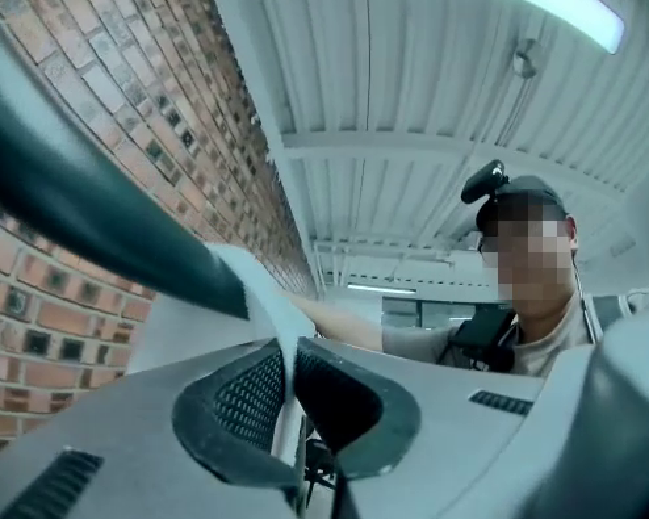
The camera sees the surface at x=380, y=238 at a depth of 2689 mm.
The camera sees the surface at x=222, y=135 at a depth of 588 mm.
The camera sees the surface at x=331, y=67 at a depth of 909 mm.
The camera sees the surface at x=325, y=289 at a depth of 4257 mm.
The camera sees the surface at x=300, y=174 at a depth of 1793 mm.
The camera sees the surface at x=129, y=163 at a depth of 275 mm.
